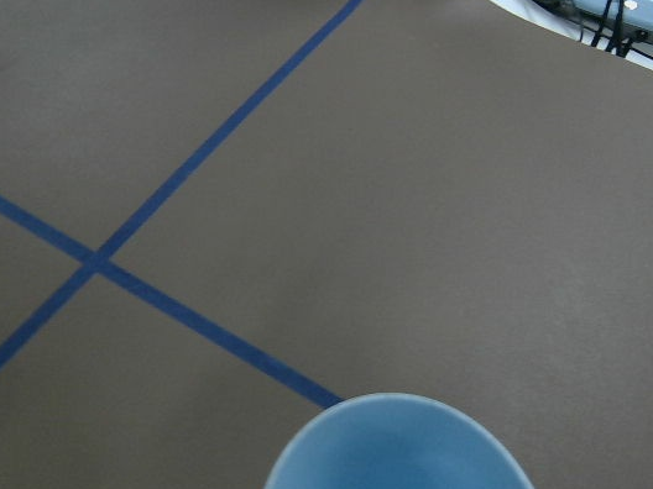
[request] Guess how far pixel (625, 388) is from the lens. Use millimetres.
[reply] It's 319 mm away.
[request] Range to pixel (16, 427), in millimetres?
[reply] Somewhere near 291 mm.
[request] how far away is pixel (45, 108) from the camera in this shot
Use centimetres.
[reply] Roughly 41.4 cm from the viewpoint.
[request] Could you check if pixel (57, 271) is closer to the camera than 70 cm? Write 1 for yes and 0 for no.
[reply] 1
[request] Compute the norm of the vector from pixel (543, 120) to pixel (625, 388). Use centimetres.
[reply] The distance is about 21.4 cm.
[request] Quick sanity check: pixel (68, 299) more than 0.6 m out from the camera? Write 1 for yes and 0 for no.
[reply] 0
